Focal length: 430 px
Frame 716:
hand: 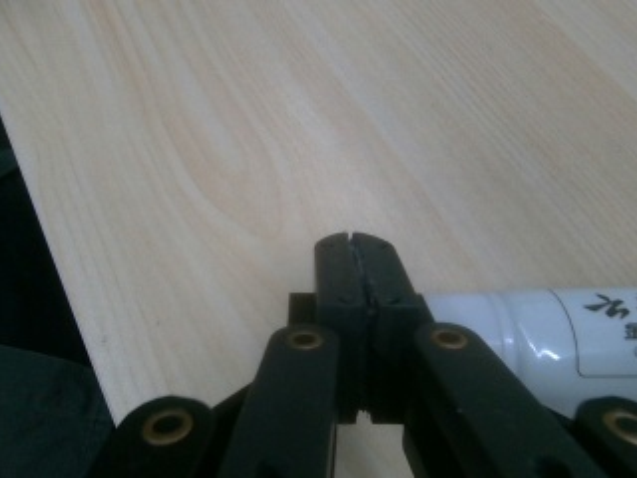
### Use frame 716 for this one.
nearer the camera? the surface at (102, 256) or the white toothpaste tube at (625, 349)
white toothpaste tube at (625, 349)

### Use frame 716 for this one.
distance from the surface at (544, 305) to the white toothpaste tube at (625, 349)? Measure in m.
0.017

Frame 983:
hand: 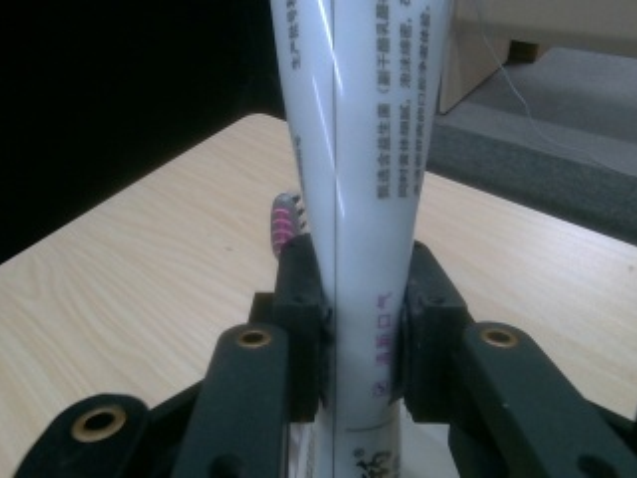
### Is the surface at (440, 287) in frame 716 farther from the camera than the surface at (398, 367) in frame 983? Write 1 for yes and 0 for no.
1

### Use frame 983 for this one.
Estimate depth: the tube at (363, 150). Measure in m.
0.073

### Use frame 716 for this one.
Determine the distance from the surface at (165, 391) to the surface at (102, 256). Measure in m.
0.047

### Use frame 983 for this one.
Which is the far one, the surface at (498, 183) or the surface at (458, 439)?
surface at (498, 183)

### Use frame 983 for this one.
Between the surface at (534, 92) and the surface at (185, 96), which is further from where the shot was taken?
surface at (534, 92)

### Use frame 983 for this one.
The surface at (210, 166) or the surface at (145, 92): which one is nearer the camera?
surface at (210, 166)

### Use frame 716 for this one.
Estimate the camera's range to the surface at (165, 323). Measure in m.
0.126

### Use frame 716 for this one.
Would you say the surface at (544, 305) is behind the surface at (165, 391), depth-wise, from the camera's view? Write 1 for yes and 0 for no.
0

